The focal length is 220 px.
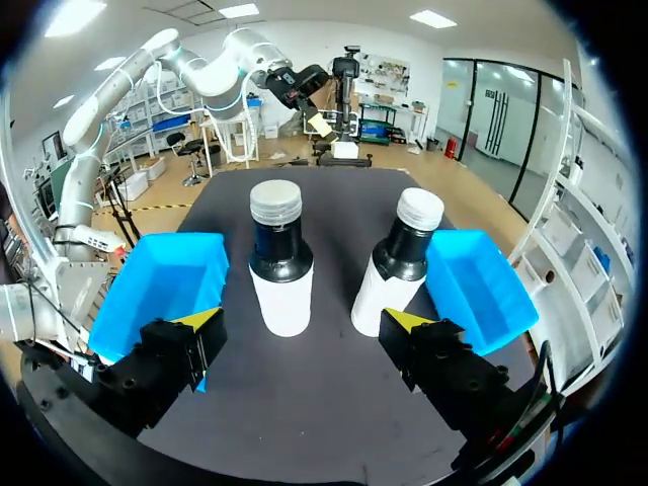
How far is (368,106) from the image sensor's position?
11.341ft

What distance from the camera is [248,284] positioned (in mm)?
329

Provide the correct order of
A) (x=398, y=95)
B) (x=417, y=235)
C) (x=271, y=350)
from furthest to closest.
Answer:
(x=398, y=95)
(x=271, y=350)
(x=417, y=235)

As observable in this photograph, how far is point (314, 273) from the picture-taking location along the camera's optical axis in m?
0.352

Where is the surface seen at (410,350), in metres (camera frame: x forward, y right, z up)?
(0.070, 0.039, -0.045)

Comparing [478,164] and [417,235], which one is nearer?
[417,235]

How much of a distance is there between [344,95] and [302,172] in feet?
6.803

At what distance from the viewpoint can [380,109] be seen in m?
3.566

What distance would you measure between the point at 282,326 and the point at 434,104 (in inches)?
213.23

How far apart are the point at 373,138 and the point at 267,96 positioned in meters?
2.127

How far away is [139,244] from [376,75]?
4766 mm

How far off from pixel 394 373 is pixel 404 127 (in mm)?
4879

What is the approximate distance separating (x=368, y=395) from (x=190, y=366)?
22.7cm

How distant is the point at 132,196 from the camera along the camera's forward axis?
1.955 metres

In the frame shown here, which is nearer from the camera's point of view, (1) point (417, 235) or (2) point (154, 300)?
(1) point (417, 235)

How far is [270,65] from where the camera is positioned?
0.326 m

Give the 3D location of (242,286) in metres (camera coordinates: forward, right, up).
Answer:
(0.325, -0.111, -0.079)

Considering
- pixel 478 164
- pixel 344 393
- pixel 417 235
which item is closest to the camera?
pixel 417 235

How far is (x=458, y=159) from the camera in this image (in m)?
3.408

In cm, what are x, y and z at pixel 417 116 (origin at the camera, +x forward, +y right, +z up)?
(375.9, 232.6, 263.9)

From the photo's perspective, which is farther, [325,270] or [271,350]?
[325,270]

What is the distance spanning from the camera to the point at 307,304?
23.8cm

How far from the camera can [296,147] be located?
3.201m
